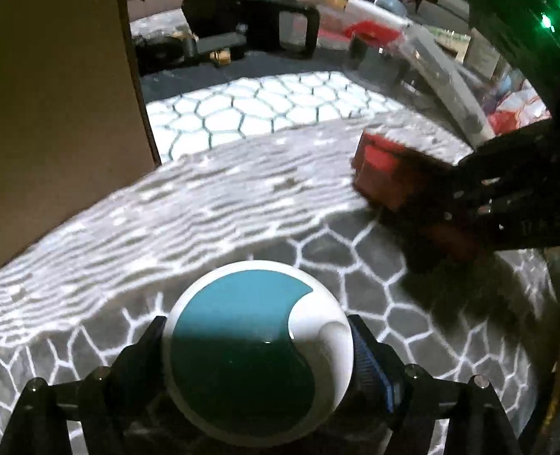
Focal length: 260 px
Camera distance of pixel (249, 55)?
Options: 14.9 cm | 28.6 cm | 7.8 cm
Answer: 28.6 cm
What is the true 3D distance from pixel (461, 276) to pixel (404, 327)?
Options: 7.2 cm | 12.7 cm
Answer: 7.2 cm
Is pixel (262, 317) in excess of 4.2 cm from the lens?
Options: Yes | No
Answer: Yes
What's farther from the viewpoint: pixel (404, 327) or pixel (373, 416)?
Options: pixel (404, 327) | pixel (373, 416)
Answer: pixel (404, 327)
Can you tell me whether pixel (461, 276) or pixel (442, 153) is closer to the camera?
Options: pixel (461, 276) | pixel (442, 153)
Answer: pixel (461, 276)
